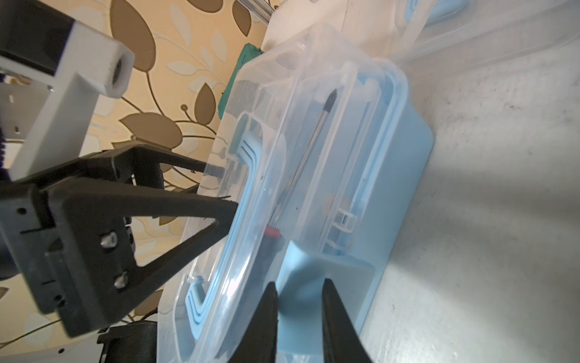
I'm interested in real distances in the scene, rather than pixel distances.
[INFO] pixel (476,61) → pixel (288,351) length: 21.4 cm.
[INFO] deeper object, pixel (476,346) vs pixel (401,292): Pixel (401,292).
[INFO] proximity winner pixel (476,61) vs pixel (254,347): Pixel (254,347).
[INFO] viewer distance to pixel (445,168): 14.8 cm.
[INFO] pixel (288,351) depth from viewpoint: 9.8 cm.
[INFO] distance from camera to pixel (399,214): 15.6 cm.
